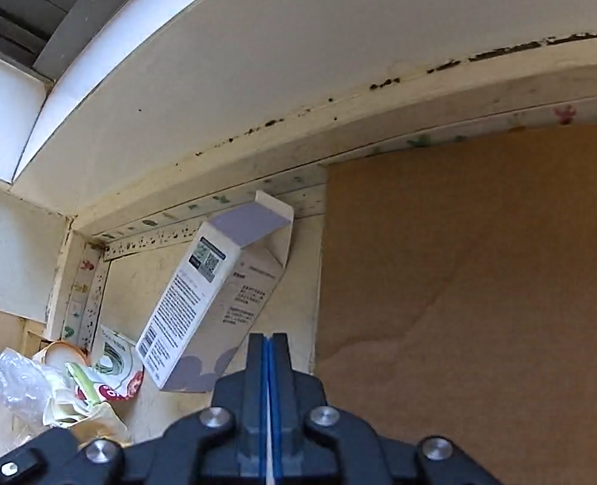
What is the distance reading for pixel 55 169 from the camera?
211 millimetres

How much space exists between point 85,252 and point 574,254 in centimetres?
35.0

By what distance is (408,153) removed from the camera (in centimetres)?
15.5

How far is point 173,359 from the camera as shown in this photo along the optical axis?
161 millimetres

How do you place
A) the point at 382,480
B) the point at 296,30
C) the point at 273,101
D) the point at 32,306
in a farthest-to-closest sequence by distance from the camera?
1. the point at 32,306
2. the point at 273,101
3. the point at 296,30
4. the point at 382,480

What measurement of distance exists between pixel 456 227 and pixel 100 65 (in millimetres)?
189

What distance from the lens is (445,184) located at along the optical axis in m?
0.142

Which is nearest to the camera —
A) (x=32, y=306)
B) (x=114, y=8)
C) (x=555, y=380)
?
(x=555, y=380)

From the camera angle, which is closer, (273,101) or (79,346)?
(273,101)

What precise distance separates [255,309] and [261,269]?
0.023 m

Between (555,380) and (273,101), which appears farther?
(273,101)

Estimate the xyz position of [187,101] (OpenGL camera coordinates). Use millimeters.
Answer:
(-51, 66, -156)

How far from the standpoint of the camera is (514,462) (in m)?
0.093

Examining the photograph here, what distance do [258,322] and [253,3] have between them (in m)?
0.147

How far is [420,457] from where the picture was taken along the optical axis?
0.066m

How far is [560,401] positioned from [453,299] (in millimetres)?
57

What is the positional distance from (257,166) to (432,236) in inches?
3.75

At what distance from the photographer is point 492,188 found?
0.130m

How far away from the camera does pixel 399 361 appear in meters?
0.130

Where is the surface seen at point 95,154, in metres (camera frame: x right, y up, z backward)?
(-0.124, 0.055, -0.196)

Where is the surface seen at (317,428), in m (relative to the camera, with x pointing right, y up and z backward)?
(0.005, -0.043, -0.077)

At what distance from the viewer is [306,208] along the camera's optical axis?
0.190 m
